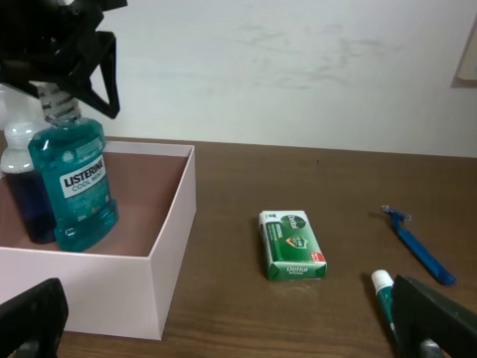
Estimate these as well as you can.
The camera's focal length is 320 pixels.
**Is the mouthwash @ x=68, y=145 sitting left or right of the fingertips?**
Left.

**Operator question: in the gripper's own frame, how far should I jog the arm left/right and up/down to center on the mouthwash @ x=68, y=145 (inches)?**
Left 5.6 inches, down 1.0 inches.

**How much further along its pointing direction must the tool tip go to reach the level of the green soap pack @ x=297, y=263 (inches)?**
7.0 inches.

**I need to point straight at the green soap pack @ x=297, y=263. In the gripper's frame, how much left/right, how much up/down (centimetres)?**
Right 7.3 centimetres, down 13.3 centimetres.

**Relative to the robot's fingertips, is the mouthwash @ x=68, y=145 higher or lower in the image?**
Higher.

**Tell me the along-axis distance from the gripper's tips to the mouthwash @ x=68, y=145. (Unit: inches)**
8.2 inches.

